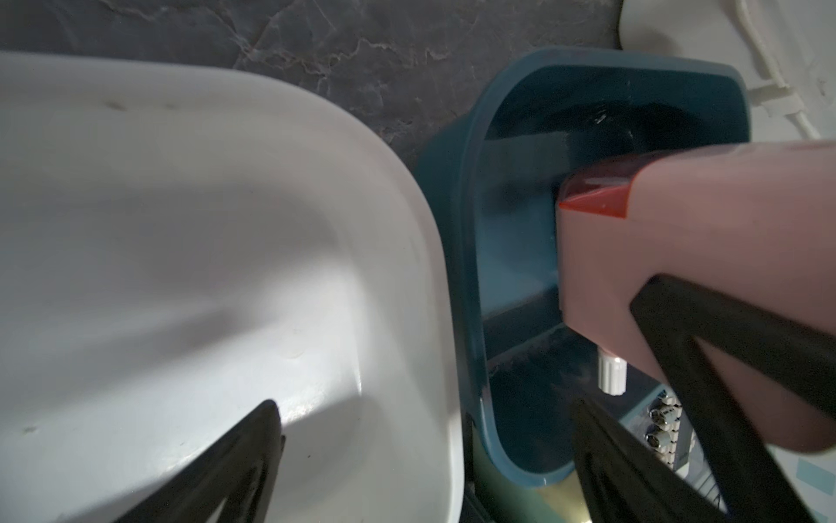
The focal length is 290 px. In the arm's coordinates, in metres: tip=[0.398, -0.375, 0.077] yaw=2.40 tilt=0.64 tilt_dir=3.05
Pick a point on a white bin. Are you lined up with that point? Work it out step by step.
White bin: pixel (433, 271)
Going straight down, the gripper lands at: (376, 367)
Error right in the image ≈ 0.001 m
Error up in the image ≈ 0.046 m
Image right, in the arm's axes = (cos(yaw), sin(yaw)) = (cos(2.40), sin(2.40)) = (-0.737, 0.675)
Image up, in the arm's axes = (-sin(yaw), cos(yaw)) = (-0.675, -0.737)
Move = error right × image right + error up × image up = 0.001 × (-0.737, 0.675) + 0.046 × (-0.675, -0.737) = (-0.032, -0.033) m
Target = tip + move = (0.398, -0.375) + (-0.032, -0.033) = (0.366, -0.408) m
Distance to move = √((-0.032)² + (-0.033)²) = 0.046 m
Lined up (within 0.02 m)? 0.046 ≥ 0.02, so no
